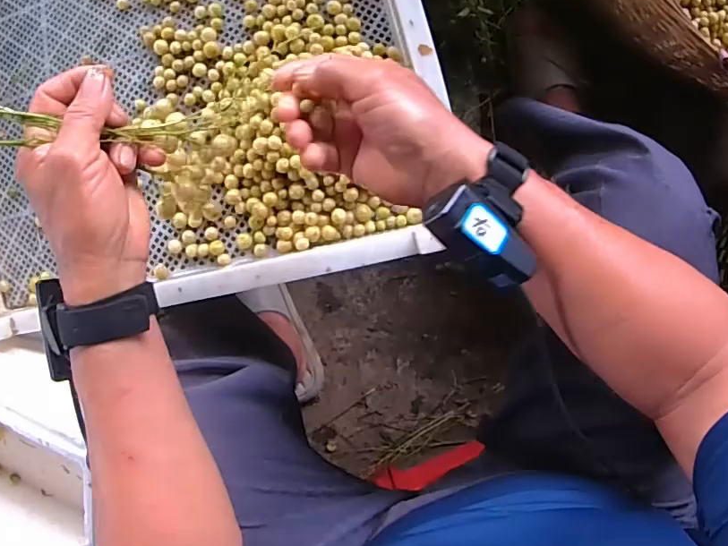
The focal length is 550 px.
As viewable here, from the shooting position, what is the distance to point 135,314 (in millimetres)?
296

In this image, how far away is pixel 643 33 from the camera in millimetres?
594

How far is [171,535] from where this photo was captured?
0.996 ft

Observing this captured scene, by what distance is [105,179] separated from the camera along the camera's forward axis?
27.4 centimetres

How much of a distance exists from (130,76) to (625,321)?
1.787ft

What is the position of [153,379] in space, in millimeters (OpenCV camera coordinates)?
(-126, 66, 311)

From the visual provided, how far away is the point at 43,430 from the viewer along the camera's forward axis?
461mm

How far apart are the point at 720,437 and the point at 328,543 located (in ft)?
1.033

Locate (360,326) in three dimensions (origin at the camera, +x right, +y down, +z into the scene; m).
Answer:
(-0.006, 0.085, 0.880)

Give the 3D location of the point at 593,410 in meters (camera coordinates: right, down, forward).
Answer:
(0.190, 0.116, 0.417)

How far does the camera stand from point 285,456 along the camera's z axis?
0.446m

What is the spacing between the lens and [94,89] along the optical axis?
28.1cm

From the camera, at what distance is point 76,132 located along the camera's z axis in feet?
0.873

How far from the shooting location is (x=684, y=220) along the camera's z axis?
1.188 ft

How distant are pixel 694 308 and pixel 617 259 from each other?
6.3cm
